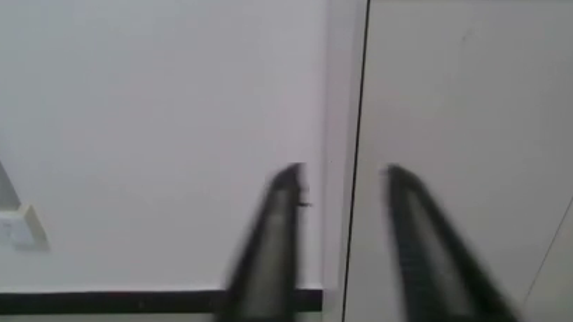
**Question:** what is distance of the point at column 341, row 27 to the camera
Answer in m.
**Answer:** Around 0.517 metres.

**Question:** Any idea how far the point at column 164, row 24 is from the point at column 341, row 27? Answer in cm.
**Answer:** Looks like 33.6 centimetres.

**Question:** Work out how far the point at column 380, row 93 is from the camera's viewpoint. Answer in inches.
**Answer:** The depth is 17.9 inches.

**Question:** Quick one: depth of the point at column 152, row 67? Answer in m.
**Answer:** I'd say 0.769 metres.

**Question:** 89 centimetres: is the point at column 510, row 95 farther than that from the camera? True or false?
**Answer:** False.

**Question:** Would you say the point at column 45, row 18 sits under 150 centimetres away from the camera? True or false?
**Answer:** True.

